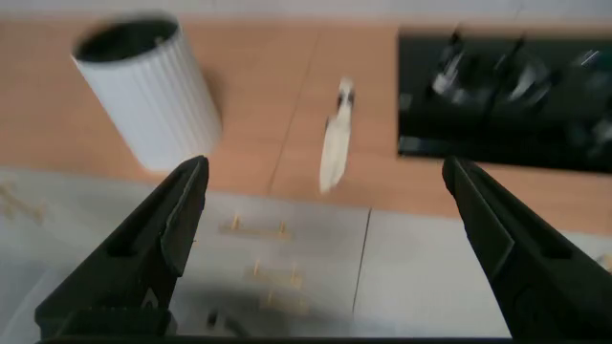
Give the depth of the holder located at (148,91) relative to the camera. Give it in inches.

15.7

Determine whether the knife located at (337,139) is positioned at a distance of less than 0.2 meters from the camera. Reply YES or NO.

NO

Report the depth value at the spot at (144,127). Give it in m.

0.429

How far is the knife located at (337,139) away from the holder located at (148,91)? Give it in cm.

27.8

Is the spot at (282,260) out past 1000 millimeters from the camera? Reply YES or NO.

NO

